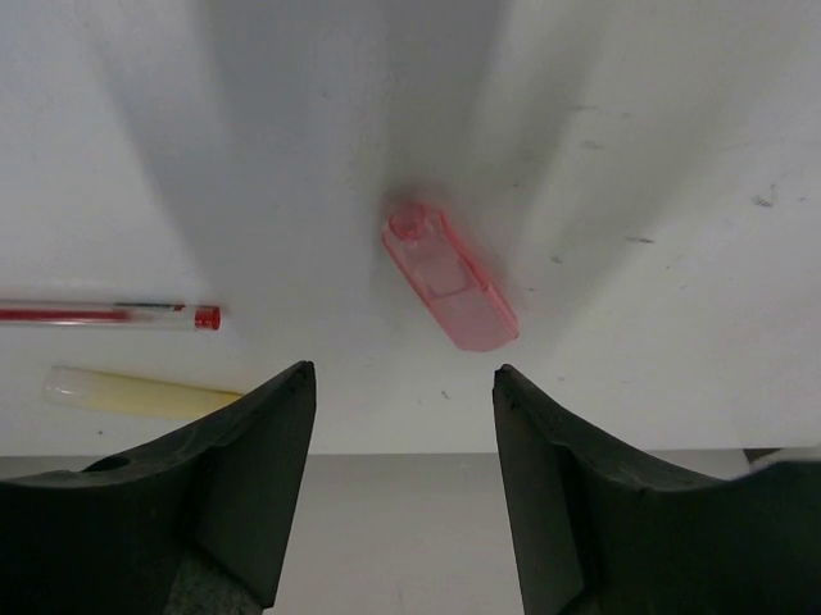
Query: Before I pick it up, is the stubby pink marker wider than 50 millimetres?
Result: no
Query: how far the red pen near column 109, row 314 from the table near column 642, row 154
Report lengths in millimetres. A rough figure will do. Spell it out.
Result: one hundred ninety-one millimetres
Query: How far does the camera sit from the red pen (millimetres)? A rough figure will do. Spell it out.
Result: one hundred eighty-eight millimetres
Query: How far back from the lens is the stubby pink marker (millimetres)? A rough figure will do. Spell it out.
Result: one hundred sixty-five millimetres
